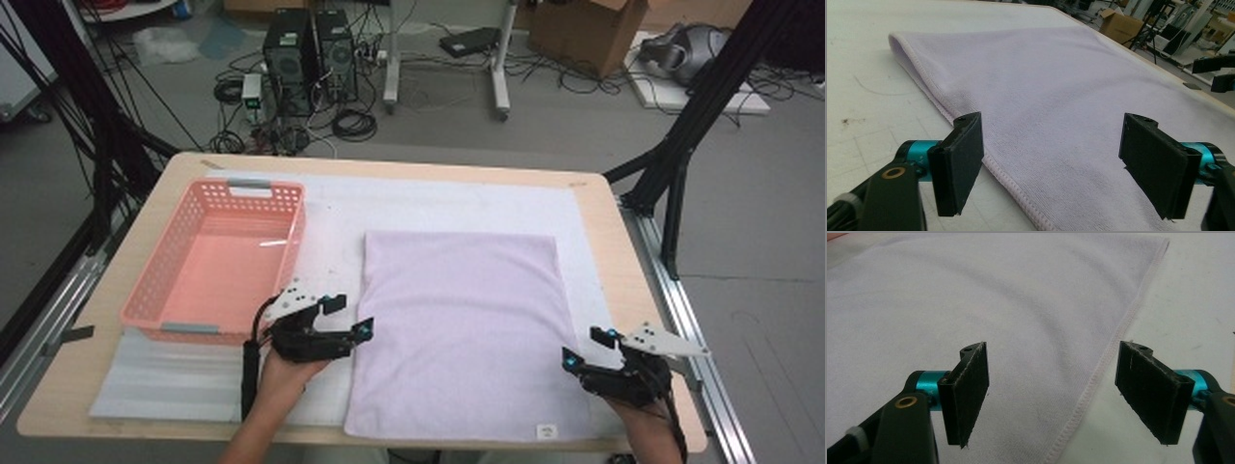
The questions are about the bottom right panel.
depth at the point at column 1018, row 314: 19.8 centimetres
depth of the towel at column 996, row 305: 20.9 centimetres
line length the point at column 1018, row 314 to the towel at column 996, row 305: 2.8 centimetres
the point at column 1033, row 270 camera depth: 24.5 centimetres
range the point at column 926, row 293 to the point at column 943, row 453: 17.7 centimetres
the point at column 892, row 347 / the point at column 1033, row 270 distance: 16.6 centimetres
